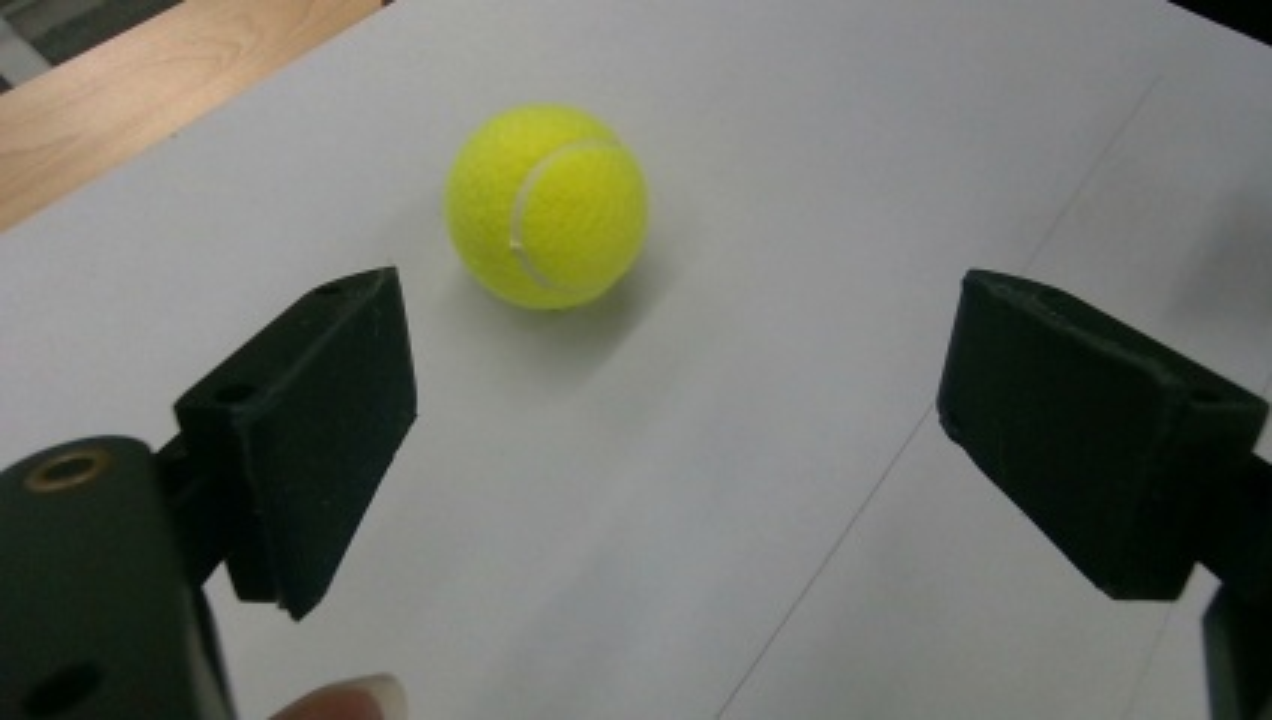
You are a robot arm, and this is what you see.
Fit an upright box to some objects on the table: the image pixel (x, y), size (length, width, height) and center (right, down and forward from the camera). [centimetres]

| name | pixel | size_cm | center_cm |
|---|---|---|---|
| yellow tennis ball | [547, 208] | [5.9, 4.8, 6.4] | [-2.8, -4.0, 21.5] |

